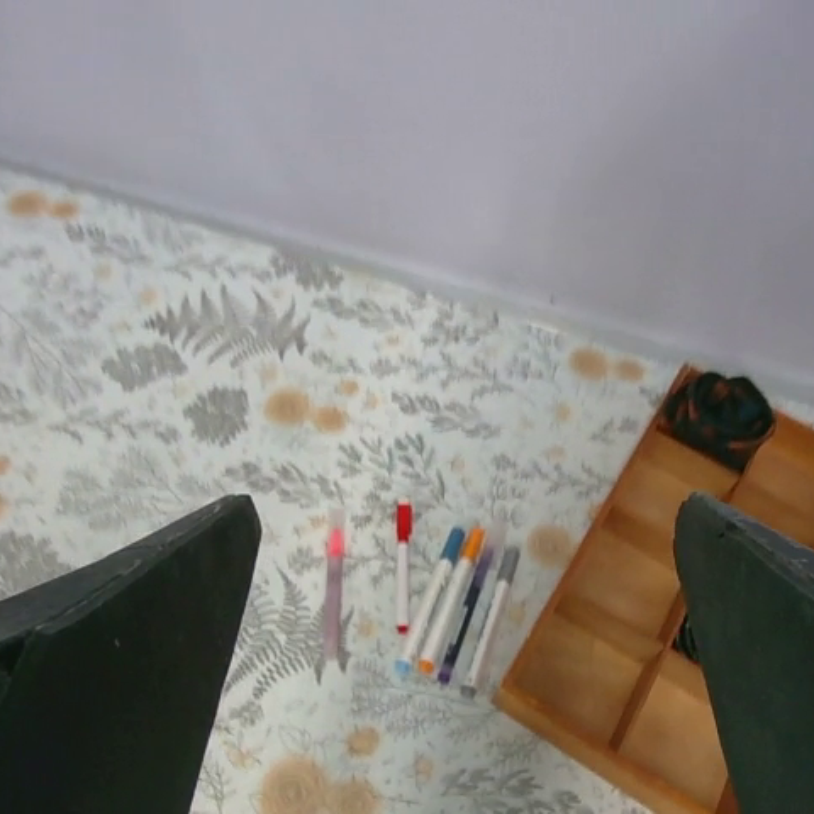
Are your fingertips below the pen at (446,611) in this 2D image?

No.

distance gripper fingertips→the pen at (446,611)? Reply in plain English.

The gap is 430 mm.

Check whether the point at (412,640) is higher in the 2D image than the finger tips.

No.

